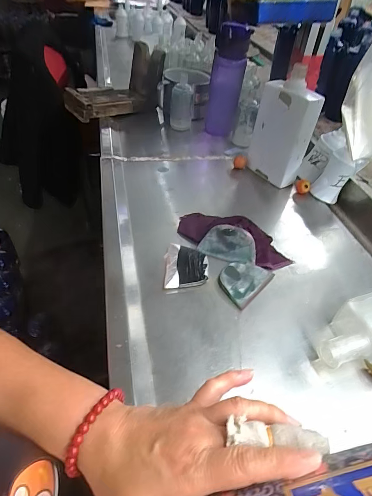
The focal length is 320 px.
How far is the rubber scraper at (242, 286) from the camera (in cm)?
44.2
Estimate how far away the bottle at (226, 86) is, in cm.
74.5
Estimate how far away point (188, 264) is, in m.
0.450
